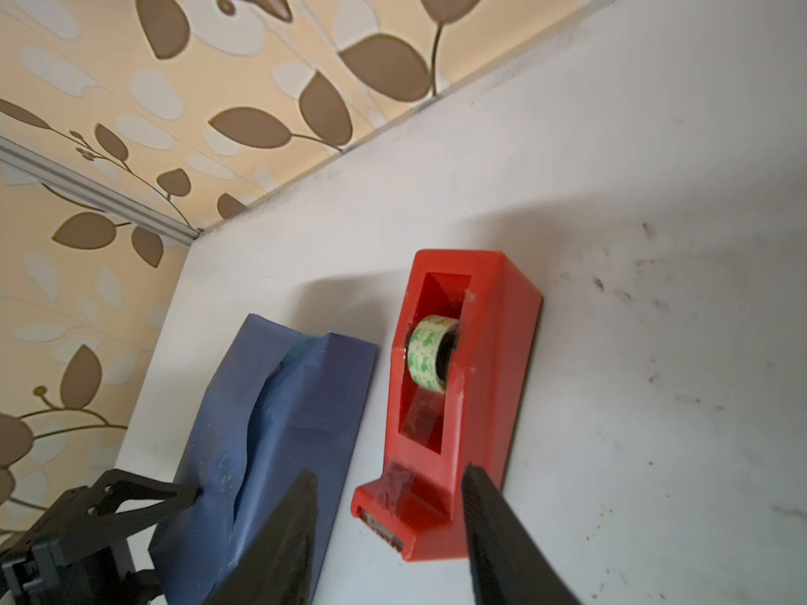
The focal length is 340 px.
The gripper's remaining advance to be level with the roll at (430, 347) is 8.1 cm.
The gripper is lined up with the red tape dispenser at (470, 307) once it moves 4.3 cm right and 0.6 cm up.
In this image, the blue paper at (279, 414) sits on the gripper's left.
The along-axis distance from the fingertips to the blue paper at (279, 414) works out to 11.1 cm.
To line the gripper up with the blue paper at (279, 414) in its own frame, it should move 7.4 cm left and 8.3 cm down.
